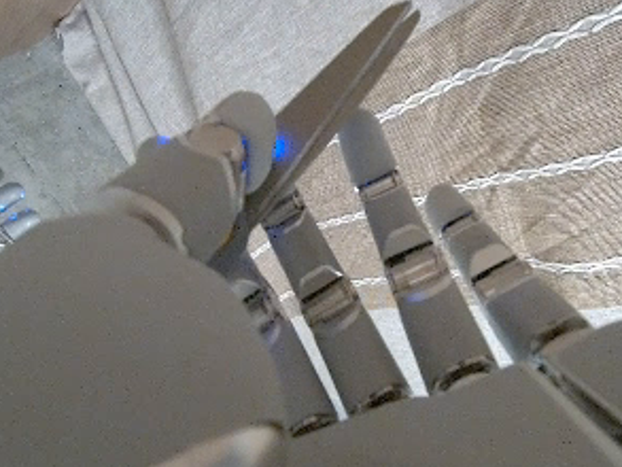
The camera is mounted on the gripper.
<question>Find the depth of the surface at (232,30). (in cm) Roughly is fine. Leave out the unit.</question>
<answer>62</answer>
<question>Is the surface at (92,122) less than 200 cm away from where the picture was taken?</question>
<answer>Yes</answer>
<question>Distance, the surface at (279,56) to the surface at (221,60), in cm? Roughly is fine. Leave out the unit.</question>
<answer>10</answer>
